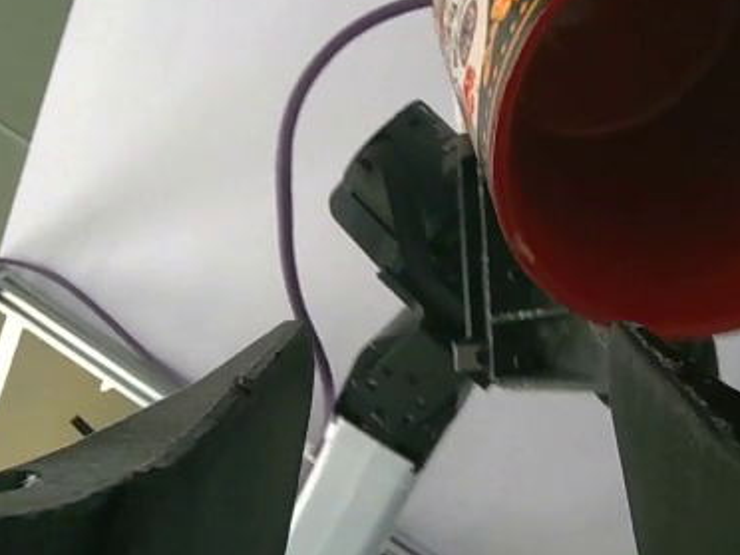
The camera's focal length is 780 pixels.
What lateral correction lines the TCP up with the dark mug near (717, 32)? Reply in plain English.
With respect to the gripper tips, the lateral displacement of the dark mug near (717, 32) is 7.3 cm right.
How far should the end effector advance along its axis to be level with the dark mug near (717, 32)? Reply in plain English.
Depth-wise, along the approach, the dark mug near (717, 32) lies in front of the fingers by 9.7 cm.
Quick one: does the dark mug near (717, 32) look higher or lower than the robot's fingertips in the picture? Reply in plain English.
In the picture, the dark mug near (717, 32) appears higher than the robot's fingertips.
